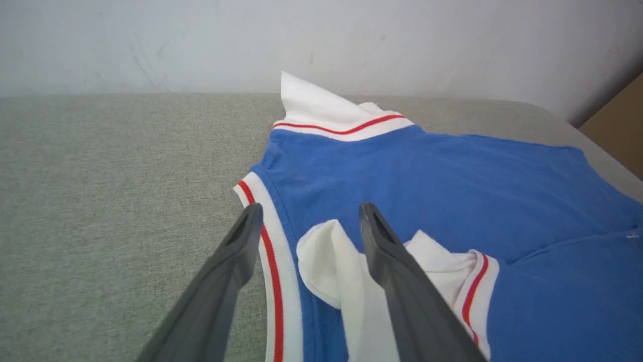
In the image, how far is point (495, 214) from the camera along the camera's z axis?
0.224m

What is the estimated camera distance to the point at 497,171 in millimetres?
271

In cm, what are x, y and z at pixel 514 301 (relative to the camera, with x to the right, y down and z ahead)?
(14.0, 9.1, 17.2)

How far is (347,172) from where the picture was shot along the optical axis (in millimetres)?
220

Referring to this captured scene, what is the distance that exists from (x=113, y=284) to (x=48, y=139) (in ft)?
0.519

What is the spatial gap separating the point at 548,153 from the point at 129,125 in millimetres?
504

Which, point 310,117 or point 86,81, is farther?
point 86,81

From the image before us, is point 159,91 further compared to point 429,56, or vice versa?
point 429,56

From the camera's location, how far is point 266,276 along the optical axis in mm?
151

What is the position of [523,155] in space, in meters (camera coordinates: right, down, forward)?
(0.262, -0.025, 0.310)

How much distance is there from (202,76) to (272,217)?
0.335m

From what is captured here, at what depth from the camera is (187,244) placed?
0.516 ft

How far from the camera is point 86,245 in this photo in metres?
0.145

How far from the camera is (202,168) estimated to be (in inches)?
7.98

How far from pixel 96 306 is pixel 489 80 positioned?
765 millimetres

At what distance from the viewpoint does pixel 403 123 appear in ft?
0.877

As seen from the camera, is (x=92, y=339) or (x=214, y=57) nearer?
(x=92, y=339)

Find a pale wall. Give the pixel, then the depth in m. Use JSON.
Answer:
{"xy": [201, 40], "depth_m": 0.361}
